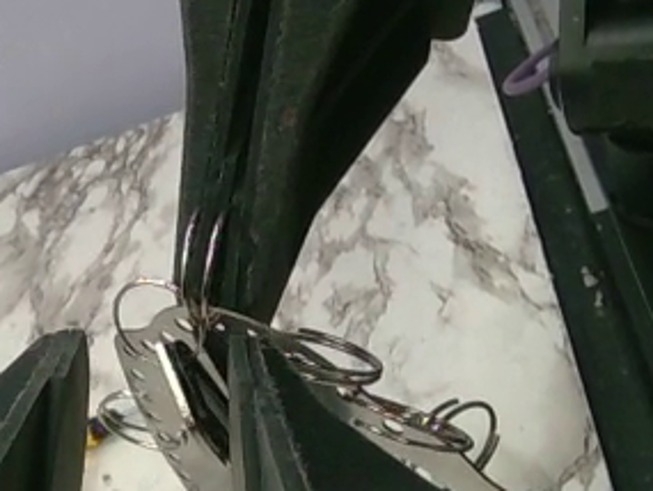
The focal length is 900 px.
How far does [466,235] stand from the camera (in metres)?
0.566

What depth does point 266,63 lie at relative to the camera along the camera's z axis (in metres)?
0.152

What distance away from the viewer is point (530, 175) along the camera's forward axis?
0.584 m

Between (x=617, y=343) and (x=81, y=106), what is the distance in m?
0.532

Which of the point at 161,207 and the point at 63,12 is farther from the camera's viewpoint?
the point at 63,12

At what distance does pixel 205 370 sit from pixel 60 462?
42 millimetres

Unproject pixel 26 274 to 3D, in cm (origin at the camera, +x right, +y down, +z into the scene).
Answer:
(-24.2, 2.3, 70.0)

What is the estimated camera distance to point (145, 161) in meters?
0.753

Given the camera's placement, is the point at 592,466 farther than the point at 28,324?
No

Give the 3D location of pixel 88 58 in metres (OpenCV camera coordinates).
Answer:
(-0.213, -0.167, 0.781)

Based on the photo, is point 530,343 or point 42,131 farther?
point 42,131

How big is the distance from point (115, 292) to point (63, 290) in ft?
0.177

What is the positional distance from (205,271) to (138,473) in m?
0.396

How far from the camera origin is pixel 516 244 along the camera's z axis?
21.58 inches

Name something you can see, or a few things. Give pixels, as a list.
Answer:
- wire keyring (310, 356)

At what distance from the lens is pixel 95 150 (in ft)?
2.612

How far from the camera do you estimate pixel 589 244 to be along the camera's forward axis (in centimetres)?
53.1

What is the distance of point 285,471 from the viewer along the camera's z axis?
0.091 metres
